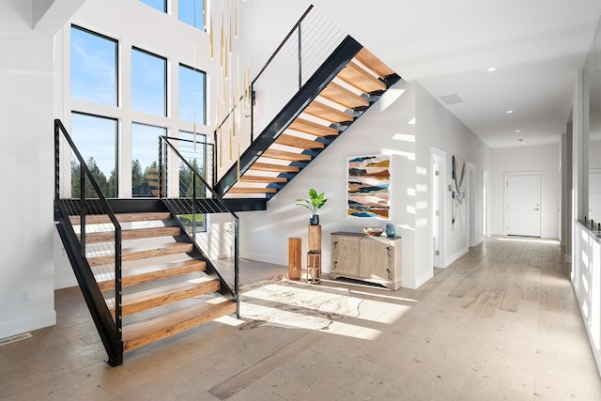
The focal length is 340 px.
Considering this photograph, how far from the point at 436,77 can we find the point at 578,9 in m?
1.78

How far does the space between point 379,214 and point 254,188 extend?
249 cm

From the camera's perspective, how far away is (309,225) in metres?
5.68

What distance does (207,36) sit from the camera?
23.7 feet

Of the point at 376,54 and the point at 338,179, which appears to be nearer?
the point at 376,54

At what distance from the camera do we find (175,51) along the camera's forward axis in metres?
6.55

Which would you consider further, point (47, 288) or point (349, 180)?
point (349, 180)

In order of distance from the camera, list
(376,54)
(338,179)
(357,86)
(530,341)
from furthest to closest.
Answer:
(338,179), (357,86), (376,54), (530,341)

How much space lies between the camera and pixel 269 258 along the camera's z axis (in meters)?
6.85

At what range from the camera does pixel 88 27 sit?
17.7ft

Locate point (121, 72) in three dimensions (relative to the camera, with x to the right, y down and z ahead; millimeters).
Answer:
(-3071, -2193, 5832)

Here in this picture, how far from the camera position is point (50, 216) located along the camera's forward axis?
11.8ft

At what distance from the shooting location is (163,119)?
6.43 meters

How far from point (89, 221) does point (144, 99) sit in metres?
3.19

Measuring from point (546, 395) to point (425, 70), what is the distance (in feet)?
12.4

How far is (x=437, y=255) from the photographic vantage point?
6.33 metres

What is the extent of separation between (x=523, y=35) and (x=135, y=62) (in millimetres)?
5965

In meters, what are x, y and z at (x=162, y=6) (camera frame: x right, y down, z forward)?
(-2.63, -3.71, 6.49)

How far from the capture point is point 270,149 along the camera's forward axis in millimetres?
5285

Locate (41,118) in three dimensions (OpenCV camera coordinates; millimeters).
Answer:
(-2689, -849, 3531)

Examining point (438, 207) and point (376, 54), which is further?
point (438, 207)

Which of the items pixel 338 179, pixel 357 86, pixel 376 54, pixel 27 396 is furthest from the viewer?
pixel 338 179

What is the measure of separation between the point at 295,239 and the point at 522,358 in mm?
3488
